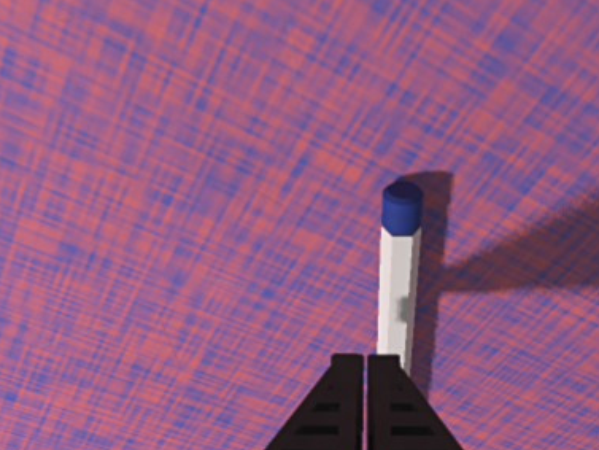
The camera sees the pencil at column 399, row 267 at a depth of 0.15m.
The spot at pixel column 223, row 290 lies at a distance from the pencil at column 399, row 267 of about 0.05m.
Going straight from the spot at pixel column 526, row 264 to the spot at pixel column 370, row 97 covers 0.06m.
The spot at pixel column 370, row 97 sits 0.14m from the camera.
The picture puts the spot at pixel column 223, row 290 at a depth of 0.17m.
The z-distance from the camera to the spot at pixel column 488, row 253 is 0.16m.
